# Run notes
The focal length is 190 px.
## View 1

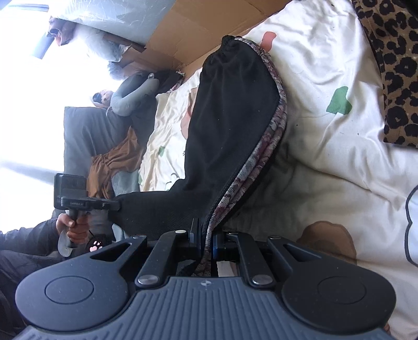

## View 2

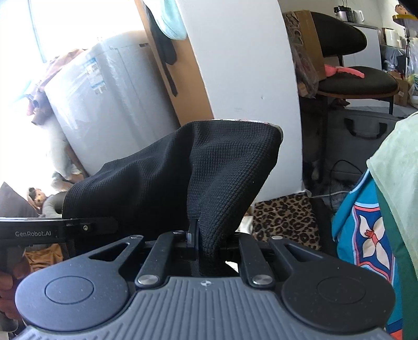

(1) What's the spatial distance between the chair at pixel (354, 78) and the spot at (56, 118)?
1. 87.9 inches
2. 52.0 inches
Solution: 2
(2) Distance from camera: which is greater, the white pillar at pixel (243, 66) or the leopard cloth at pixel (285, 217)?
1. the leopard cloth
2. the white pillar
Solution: 1
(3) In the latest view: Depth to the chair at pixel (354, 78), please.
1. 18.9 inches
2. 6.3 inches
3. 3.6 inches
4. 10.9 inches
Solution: 1
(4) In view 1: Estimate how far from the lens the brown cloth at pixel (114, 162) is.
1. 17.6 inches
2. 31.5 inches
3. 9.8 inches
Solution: 2
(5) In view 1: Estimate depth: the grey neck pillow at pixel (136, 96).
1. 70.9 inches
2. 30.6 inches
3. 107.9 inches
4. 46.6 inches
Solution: 2
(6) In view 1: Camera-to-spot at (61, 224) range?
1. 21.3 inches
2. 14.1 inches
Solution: 2
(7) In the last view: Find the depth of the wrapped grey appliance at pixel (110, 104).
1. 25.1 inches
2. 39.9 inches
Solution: 1
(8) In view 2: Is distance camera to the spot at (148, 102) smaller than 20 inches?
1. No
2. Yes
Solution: 1
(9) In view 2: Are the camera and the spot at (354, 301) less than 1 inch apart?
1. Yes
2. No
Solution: 2
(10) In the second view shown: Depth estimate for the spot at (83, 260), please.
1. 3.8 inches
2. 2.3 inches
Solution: 2
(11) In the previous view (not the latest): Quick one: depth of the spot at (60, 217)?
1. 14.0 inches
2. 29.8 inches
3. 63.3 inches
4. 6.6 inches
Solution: 1
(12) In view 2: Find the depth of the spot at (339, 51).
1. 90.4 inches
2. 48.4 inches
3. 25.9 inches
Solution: 3
